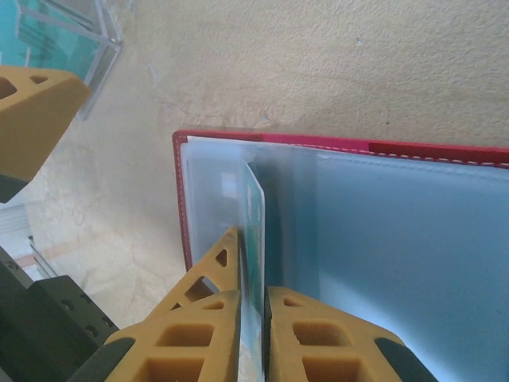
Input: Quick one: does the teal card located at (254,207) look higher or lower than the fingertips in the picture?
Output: higher
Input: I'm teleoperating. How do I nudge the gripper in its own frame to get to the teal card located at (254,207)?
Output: 0.000 m left, then 0.019 m up, then 0.024 m forward
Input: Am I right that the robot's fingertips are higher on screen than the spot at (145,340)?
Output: yes
